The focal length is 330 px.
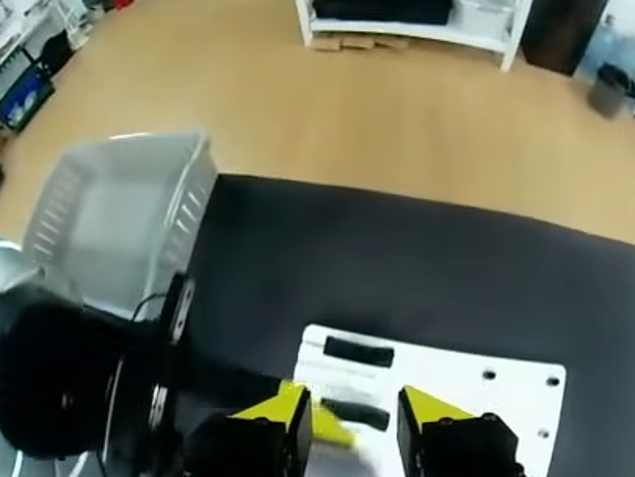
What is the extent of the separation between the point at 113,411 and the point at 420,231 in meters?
0.346

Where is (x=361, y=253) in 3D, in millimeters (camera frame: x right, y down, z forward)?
(49, 17, 373)

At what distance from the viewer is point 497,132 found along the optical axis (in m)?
1.316

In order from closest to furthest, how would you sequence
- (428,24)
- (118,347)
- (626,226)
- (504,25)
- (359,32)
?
(118,347), (626,226), (504,25), (428,24), (359,32)

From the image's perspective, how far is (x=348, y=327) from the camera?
342 mm

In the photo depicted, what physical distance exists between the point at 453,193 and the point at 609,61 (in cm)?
154.8

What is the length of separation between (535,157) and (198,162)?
143.2 centimetres

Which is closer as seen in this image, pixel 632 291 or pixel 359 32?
pixel 632 291

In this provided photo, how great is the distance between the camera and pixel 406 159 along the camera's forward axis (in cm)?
131.7

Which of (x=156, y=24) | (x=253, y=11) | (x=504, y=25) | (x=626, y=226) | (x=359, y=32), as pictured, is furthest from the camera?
(x=156, y=24)

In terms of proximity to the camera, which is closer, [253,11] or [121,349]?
[121,349]

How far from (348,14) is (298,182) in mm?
1635

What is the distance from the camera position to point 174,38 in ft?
6.925

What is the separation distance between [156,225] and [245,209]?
0.145 m

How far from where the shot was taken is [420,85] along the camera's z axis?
58.48 inches

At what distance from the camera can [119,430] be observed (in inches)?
4.59

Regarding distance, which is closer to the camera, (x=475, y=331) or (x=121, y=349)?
(x=121, y=349)

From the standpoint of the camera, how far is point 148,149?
42.6cm

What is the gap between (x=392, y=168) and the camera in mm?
1307

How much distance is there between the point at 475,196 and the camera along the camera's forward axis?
1203 millimetres

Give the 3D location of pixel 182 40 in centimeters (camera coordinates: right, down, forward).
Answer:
(-107.7, -152.5, 206.6)

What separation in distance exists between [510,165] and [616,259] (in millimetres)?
1077

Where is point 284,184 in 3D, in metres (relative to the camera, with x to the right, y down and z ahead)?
(-0.044, -0.070, 0.429)
